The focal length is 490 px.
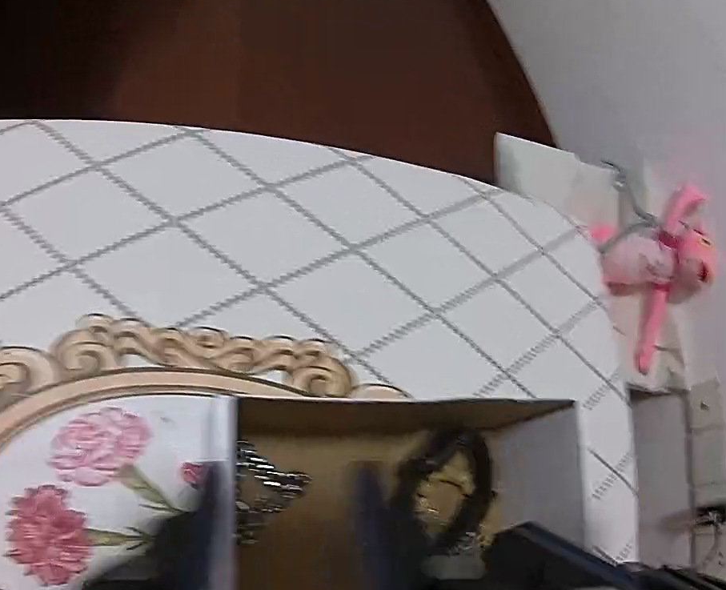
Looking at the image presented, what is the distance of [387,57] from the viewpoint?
111.6 cm

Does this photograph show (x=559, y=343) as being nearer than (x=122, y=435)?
No

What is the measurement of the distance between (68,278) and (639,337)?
826mm

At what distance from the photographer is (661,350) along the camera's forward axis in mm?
757

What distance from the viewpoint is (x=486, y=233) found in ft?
1.13

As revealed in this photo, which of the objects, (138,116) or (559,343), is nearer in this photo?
(559,343)

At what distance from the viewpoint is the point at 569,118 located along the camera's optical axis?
41.08 inches

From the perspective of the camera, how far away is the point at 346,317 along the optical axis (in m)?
0.28

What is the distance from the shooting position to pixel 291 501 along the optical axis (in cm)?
22.2

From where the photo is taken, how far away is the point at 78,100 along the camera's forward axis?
75.4cm

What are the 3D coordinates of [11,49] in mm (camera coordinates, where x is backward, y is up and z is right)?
(-734, 544, -693)

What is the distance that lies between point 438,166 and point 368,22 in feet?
1.56

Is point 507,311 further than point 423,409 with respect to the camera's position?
Yes

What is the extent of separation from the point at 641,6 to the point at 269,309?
1.06 metres

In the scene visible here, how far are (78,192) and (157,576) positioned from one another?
0.779ft

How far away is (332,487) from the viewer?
0.23 metres

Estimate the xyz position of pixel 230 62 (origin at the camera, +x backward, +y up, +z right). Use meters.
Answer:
(-0.920, 0.492, -0.256)

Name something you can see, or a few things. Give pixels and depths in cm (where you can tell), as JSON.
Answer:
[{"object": "chain", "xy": [269, 490]}, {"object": "pink plush toy", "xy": [661, 258], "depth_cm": 70.7}, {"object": "ornate floral tray", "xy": [24, 434], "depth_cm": 18.4}]
